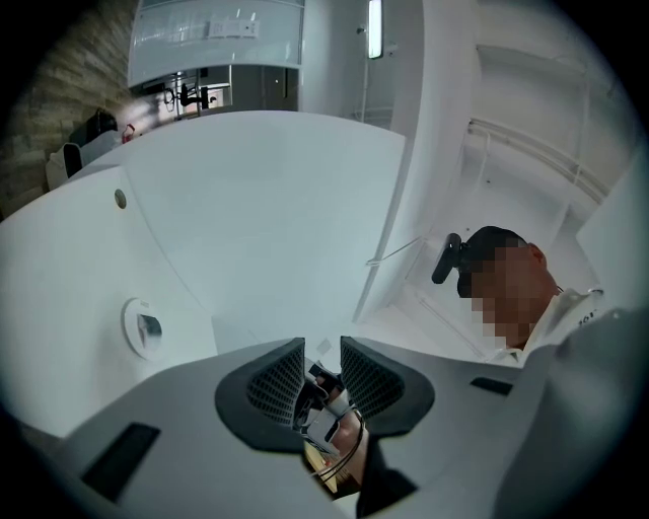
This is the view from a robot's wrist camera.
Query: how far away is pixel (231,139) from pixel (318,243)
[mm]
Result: 657mm
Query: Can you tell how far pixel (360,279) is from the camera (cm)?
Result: 149.7cm
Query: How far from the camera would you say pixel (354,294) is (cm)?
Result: 161.7cm
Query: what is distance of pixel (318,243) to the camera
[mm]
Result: 895mm
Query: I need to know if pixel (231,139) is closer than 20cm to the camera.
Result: no
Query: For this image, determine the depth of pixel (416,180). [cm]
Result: 105.6cm
